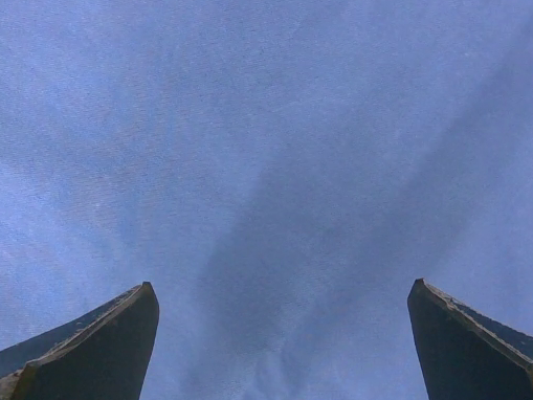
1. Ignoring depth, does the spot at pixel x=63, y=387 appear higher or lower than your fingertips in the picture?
lower
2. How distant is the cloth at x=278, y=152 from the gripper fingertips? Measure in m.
0.071
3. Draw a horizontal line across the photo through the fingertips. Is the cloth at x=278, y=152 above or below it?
above
